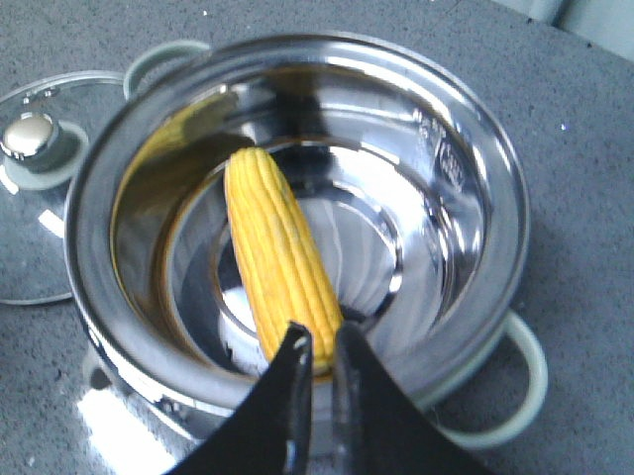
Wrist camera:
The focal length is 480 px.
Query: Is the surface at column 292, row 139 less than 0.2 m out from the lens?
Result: No
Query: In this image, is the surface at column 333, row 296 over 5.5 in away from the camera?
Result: Yes
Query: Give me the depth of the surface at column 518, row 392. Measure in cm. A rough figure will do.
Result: 33 cm
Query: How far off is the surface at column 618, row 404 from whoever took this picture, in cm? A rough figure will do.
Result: 32 cm
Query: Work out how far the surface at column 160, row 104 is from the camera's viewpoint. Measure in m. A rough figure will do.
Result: 0.29 m
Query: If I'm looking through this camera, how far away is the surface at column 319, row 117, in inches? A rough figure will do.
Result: 13 in
